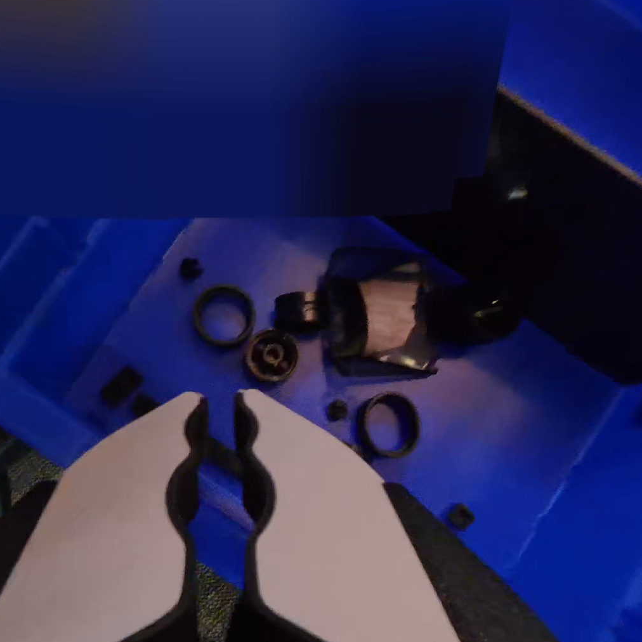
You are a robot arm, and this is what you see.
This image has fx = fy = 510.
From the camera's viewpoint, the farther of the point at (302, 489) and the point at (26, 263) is the point at (26, 263).
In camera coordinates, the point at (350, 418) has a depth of 204 millimeters.
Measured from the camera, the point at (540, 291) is 211 millimeters away.
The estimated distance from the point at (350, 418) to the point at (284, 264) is 67 millimeters.
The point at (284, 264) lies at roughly 216 millimeters from the camera.
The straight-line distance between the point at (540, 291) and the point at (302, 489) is 150 millimeters.
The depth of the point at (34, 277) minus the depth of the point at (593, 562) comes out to -39 millimeters.
